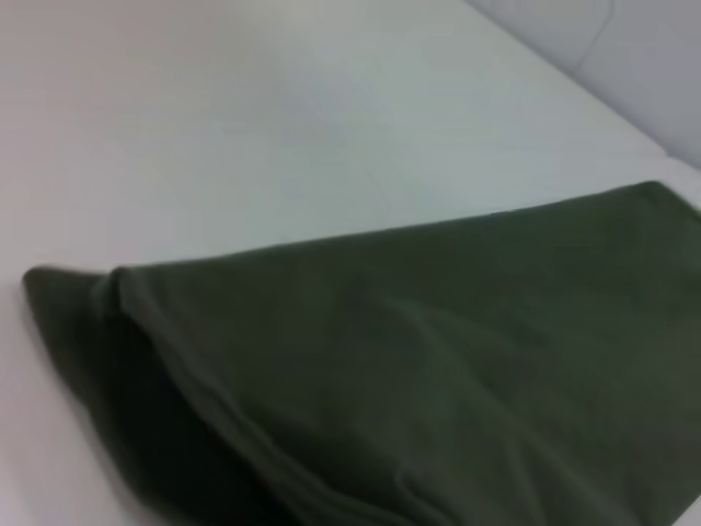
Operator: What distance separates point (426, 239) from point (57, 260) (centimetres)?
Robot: 22.1cm
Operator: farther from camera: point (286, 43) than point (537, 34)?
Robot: no
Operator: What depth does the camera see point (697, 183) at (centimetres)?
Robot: 80.7cm
